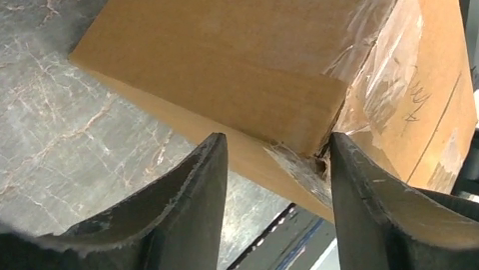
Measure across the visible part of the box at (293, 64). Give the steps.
Actual span: about 21.2 cm
Edge pixels: (76, 64), (468, 64)
Apparent span = 468 - 76 = 392 px
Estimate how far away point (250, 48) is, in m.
0.174
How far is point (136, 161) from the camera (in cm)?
27.9
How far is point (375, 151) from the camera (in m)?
0.178
